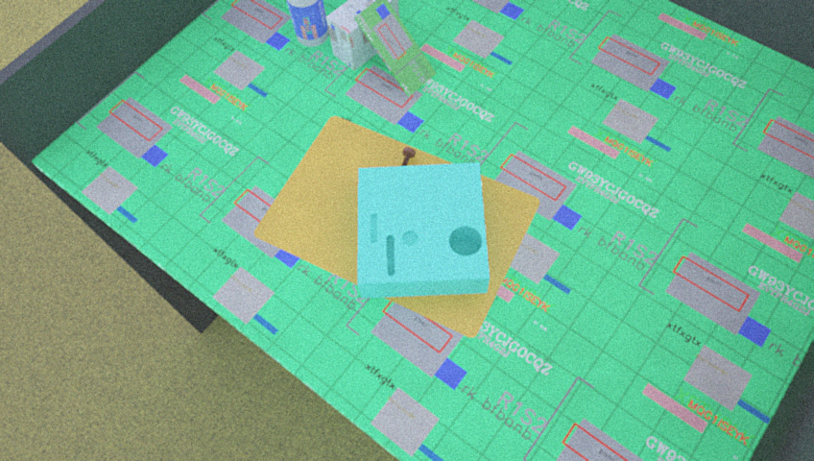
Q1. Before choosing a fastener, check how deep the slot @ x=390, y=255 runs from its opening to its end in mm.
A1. 15

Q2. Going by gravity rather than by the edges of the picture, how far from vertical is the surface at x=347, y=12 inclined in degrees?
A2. 90

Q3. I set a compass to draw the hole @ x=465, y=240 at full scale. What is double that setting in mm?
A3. 43

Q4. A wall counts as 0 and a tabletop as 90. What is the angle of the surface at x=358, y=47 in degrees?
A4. 0

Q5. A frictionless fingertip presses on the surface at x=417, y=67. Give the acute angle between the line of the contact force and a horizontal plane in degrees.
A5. 50

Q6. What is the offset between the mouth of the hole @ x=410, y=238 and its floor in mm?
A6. 7

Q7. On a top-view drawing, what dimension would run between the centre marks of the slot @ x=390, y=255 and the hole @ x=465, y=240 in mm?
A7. 98

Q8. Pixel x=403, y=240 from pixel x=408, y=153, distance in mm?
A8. 157

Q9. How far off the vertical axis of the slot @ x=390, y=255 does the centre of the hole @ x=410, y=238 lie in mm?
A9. 34

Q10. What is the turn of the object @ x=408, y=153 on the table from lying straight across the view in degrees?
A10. 73

